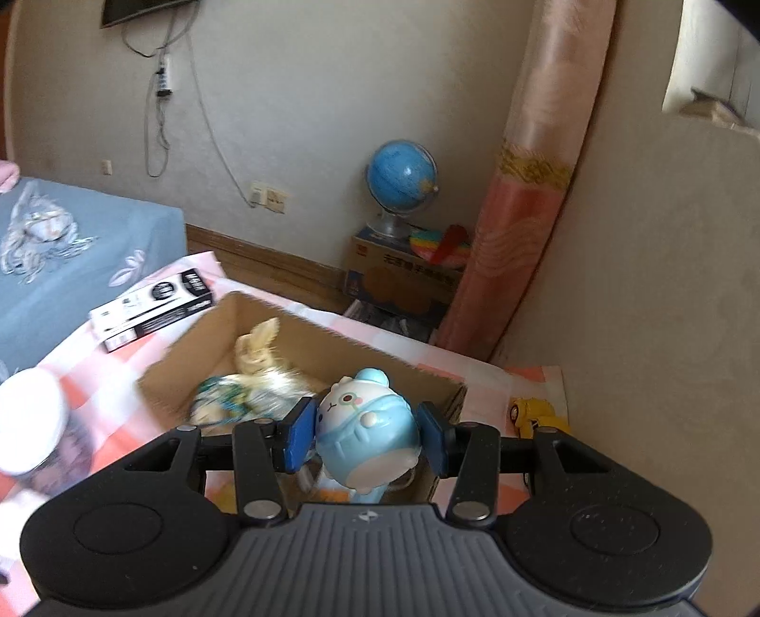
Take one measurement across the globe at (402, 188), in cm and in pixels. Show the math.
Real size ≈ 18.9 cm
Opposite edges: (369, 191), (437, 186)
Size in pixels = √((437 - 369)² + (191 - 186)²) = 68 px
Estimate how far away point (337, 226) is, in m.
1.254
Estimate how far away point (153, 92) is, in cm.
108.5
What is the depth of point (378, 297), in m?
1.073
